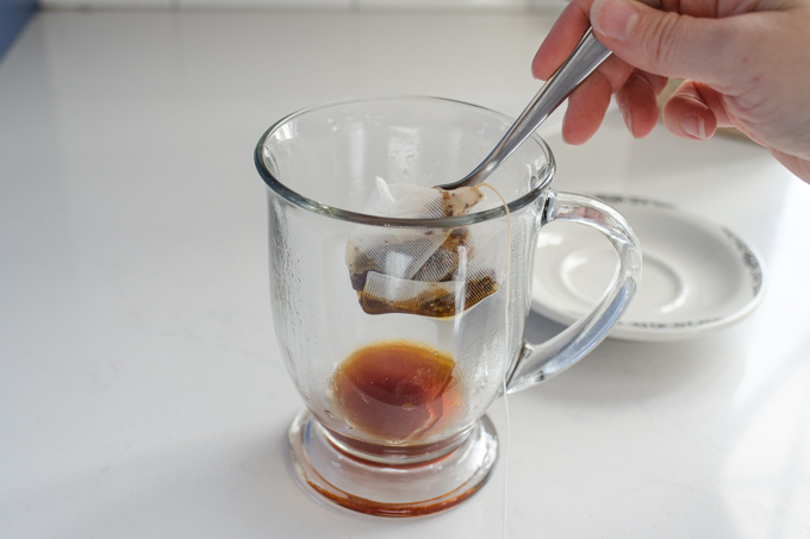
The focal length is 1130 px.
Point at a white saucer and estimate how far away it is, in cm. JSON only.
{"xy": [670, 274], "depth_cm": 50.4}
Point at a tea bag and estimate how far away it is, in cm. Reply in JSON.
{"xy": [423, 254], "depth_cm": 33.5}
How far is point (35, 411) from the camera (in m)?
0.40
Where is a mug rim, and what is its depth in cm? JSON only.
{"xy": [385, 219], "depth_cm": 32.1}
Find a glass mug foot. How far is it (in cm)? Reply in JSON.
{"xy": [391, 476], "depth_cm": 38.3}
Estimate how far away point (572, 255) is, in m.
0.51
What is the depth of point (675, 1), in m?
0.40
